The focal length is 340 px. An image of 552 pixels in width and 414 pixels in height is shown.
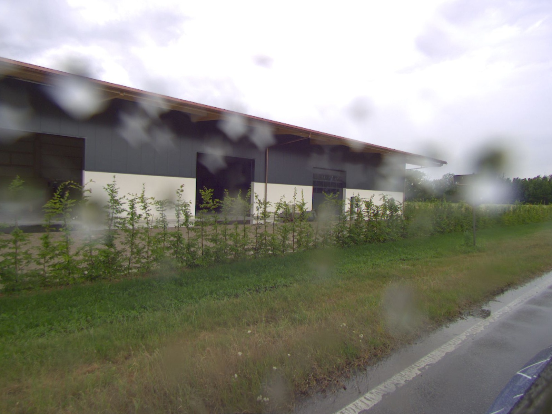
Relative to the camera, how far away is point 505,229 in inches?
884

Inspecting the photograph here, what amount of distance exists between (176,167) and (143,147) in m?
2.76

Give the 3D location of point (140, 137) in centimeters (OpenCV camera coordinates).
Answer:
(-929, -462, 2292)

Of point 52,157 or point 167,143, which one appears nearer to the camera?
point 167,143

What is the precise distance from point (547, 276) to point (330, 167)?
30876 mm

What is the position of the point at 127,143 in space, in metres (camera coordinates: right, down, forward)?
(-9.99, -4.13, 22.31)

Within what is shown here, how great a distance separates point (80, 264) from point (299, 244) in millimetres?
6122

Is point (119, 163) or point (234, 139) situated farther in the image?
point (234, 139)

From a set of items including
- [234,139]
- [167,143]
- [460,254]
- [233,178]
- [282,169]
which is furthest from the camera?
[233,178]

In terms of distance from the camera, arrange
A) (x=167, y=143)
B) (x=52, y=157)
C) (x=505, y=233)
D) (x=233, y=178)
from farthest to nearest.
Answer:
1. (x=233, y=178)
2. (x=52, y=157)
3. (x=167, y=143)
4. (x=505, y=233)

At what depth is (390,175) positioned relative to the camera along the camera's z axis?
46922mm

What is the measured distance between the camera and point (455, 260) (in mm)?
9930

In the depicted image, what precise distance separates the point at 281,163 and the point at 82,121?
56.8 feet

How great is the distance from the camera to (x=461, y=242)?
1528cm

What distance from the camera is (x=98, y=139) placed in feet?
68.9

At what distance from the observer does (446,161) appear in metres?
46.7

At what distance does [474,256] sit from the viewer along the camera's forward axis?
10.9 metres

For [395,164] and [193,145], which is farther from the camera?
[395,164]

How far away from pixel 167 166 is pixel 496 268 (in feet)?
70.3

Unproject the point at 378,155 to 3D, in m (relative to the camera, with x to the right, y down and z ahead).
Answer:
(13.06, -6.30, 44.65)

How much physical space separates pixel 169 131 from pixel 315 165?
1658cm

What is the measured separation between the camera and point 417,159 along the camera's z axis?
48830 mm

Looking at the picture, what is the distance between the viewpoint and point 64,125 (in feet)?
64.5
